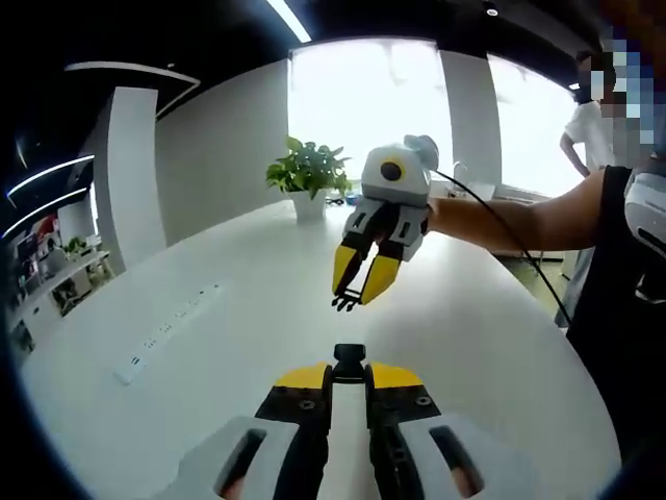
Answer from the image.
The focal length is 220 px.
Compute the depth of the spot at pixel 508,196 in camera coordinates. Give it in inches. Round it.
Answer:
72 inches or so.
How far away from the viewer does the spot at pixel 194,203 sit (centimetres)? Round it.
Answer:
It's about 224 centimetres away.
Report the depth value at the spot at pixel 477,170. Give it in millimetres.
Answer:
Somewhere near 1864 millimetres.
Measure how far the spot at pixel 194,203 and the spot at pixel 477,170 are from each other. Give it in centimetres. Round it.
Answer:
331 centimetres
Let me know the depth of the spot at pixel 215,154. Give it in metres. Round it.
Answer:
2.08 metres from the camera.
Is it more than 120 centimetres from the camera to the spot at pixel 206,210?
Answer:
yes
